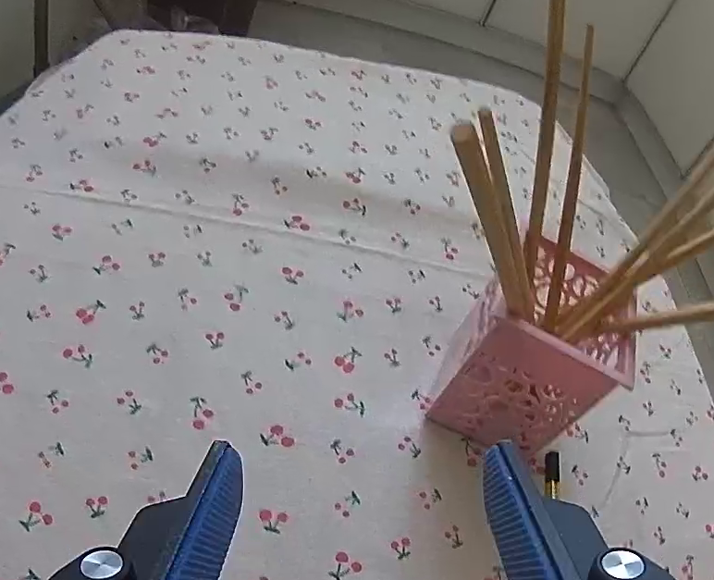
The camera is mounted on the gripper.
Range to the spot at (408, 223)? Answer: Approximately 41.4 cm
how far away is the spot at (589, 450) from the camera in this shot Answer: Approximately 33.7 cm
What's the depth to the spot at (454, 187)? Answer: Approximately 45.1 cm
Depth reading at the spot at (257, 26)? Answer: Approximately 107.7 cm
The spot at (589, 450) to the spot at (647, 550), how far? Answer: Approximately 7.9 cm
How far does the spot at (408, 223) sit from the spot at (258, 298)? Answer: Approximately 13.3 cm
Find the depth of the spot at (570, 450). Answer: Approximately 33.3 cm
For this image, determine the depth of the spot at (647, 550). Answer: Approximately 30.0 cm
